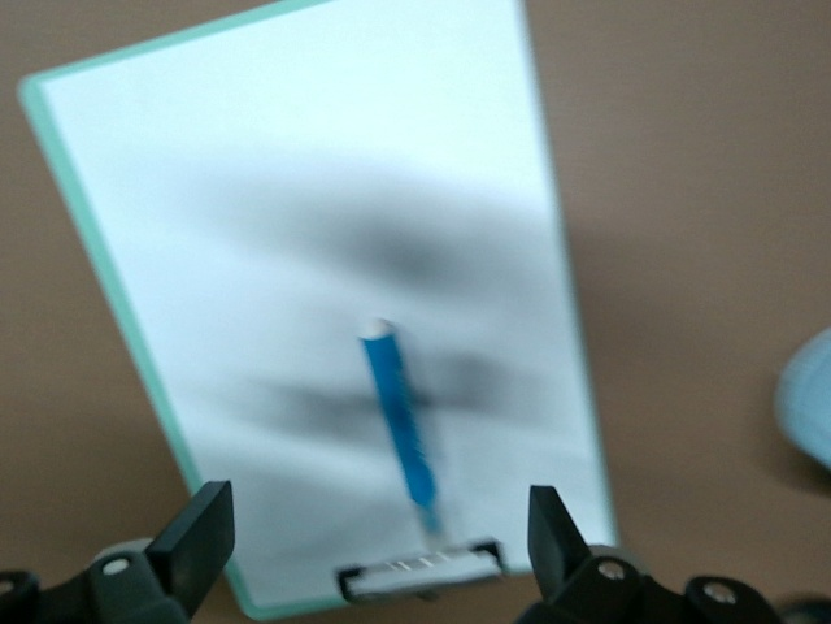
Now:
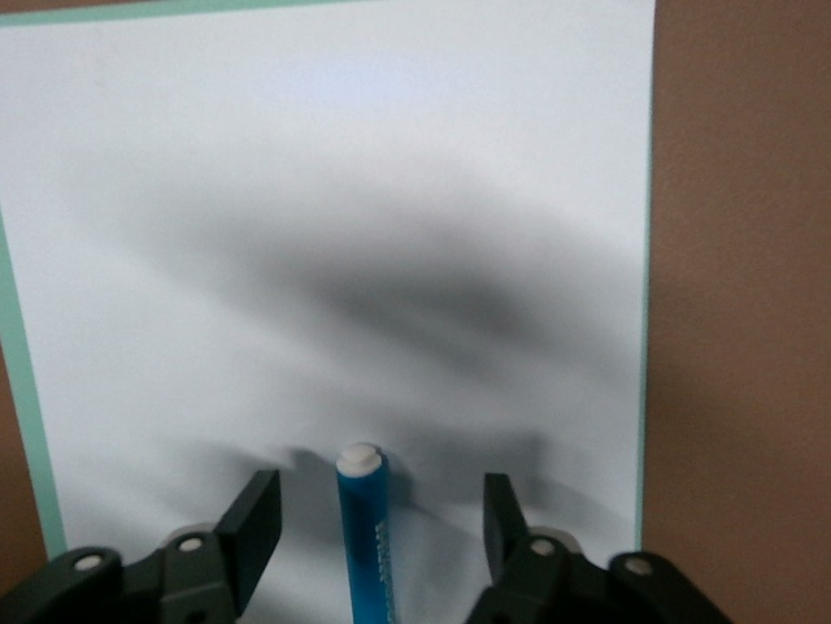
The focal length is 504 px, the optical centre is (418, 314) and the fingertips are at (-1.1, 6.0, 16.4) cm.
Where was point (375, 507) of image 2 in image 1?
[394, 358]
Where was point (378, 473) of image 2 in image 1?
[390, 336]
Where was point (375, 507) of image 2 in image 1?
[394, 358]
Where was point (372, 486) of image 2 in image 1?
[387, 344]
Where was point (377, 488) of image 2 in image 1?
[391, 345]
